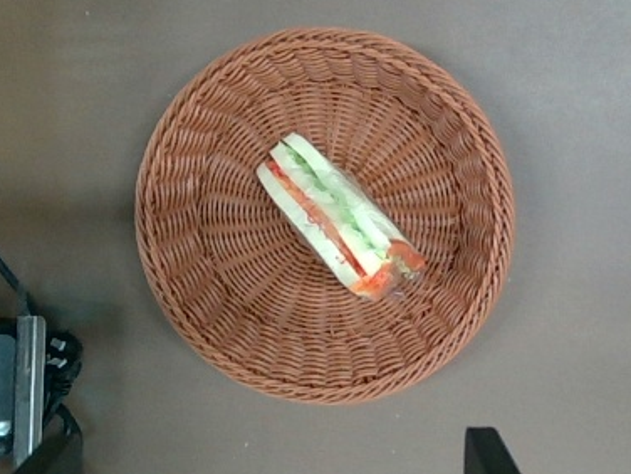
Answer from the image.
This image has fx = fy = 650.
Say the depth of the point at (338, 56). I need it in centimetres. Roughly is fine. About 48 centimetres from the camera.
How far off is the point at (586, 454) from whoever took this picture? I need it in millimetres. About 570 millimetres from the camera.
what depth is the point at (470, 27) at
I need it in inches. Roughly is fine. Roughly 20 inches from the viewpoint.
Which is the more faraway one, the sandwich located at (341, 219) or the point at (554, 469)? Farther: the point at (554, 469)
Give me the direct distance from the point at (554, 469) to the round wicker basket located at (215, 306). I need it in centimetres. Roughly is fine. Estimated: 33 centimetres.
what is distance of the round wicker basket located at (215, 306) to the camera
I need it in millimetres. The camera is 555 millimetres from the round wicker basket located at (215, 306).
